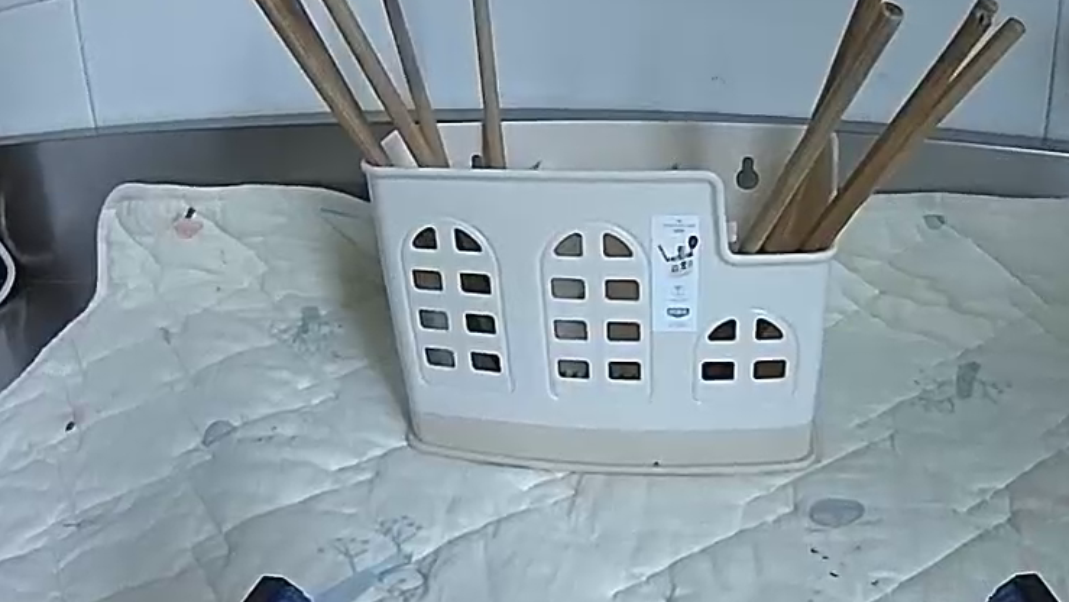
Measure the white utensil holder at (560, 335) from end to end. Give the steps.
Actual size ≈ 18.8 cm
Opposite edges: (388, 295), (826, 295)
Size in pixels = 826 - 388 = 438 px
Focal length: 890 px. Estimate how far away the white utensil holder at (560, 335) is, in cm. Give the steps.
Distance from the camera = focal length * actual size / size in pixels = 890 * 18.8 / 438 = 38.2 cm
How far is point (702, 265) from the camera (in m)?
0.35
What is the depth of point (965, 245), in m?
0.48
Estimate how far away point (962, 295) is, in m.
0.49
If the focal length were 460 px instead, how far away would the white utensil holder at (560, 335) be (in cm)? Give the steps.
Distance from the camera = focal length * actual size / size in pixels = 460 * 18.8 / 438 = 19.7 cm
